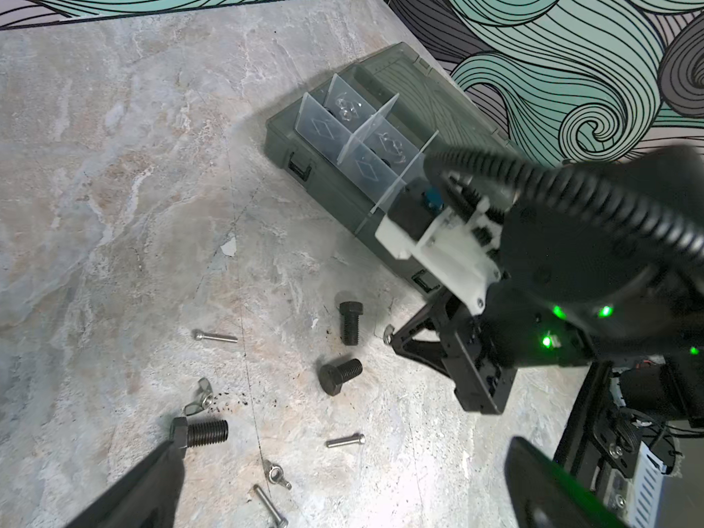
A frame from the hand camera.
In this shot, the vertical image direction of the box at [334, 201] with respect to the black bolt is up.
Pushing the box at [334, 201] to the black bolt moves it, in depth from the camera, closer
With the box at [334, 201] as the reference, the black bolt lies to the left in the picture.
